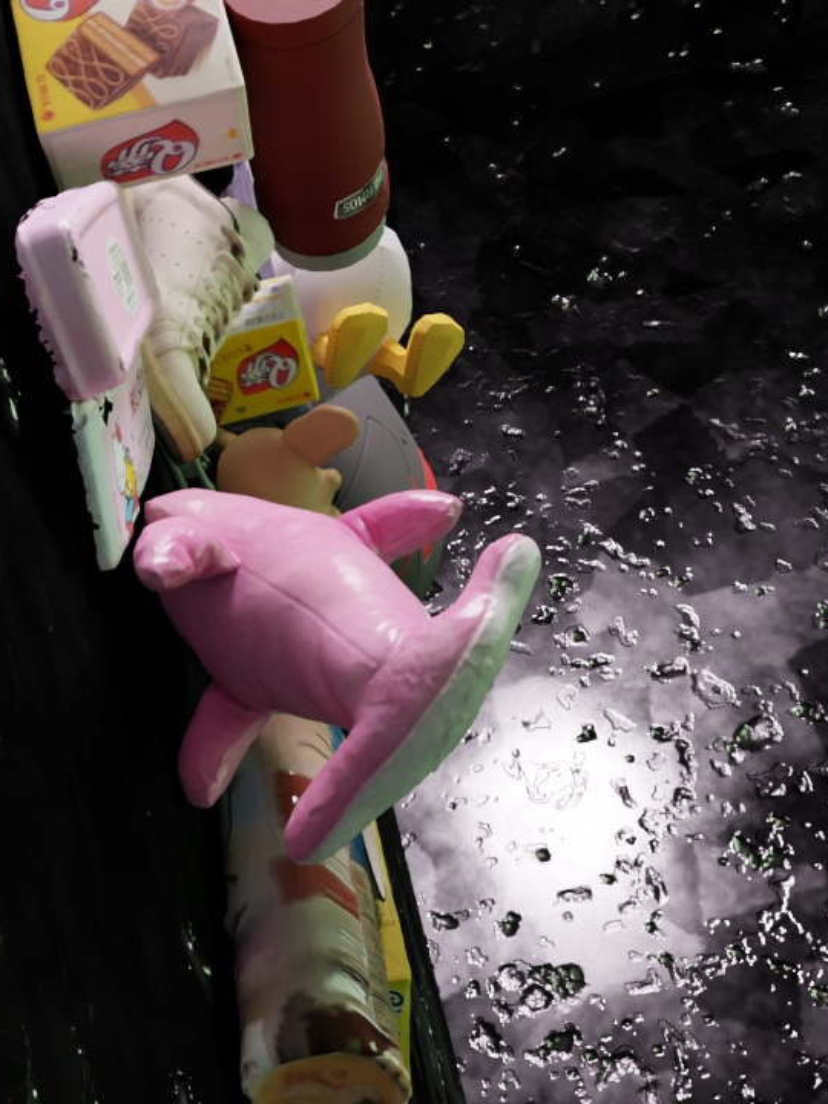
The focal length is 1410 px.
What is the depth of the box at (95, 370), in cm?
65.4
